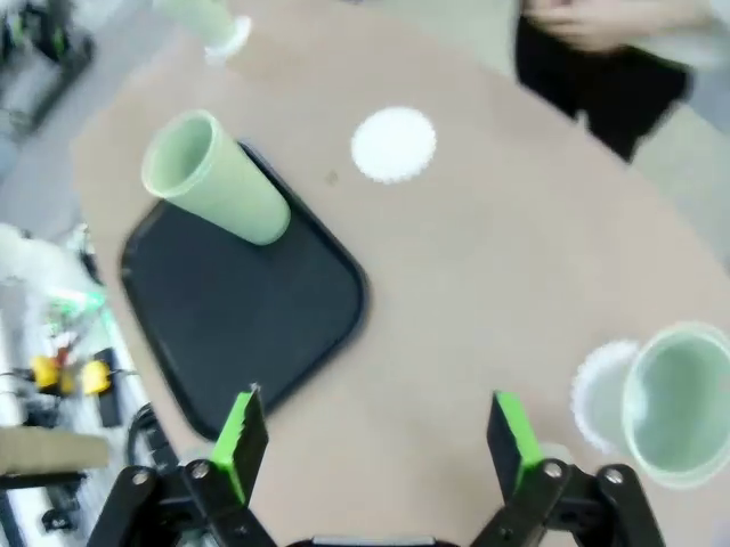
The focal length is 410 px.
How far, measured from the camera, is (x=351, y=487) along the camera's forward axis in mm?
371

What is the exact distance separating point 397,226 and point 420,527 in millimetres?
302

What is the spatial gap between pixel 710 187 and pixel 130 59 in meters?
3.522

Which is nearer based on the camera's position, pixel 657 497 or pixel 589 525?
pixel 589 525

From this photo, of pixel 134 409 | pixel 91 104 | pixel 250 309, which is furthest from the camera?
pixel 91 104

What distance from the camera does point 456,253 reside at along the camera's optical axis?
402 mm

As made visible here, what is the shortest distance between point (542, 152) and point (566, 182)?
44 mm

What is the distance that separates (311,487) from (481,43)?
67.62 inches

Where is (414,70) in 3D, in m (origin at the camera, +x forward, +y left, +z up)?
(0.475, -0.060, 0.279)

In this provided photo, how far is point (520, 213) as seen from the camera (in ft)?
1.290

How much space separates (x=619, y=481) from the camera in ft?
0.268

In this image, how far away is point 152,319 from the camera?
1.609 ft

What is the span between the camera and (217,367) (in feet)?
1.454

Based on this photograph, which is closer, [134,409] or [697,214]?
[134,409]

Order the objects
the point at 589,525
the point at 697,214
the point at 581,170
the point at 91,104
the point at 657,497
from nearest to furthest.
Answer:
the point at 589,525, the point at 657,497, the point at 581,170, the point at 697,214, the point at 91,104

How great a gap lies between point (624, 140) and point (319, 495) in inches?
29.70

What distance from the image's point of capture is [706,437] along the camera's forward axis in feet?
0.624

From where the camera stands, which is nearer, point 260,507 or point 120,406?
point 260,507

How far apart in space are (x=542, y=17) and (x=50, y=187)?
309.5cm

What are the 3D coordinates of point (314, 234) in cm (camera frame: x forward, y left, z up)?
(44.9, 5.8, 6.0)

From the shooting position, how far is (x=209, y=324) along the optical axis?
46.1 centimetres

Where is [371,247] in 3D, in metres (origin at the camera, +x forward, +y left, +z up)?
(0.429, -0.004, 0.042)

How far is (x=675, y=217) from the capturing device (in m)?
0.344
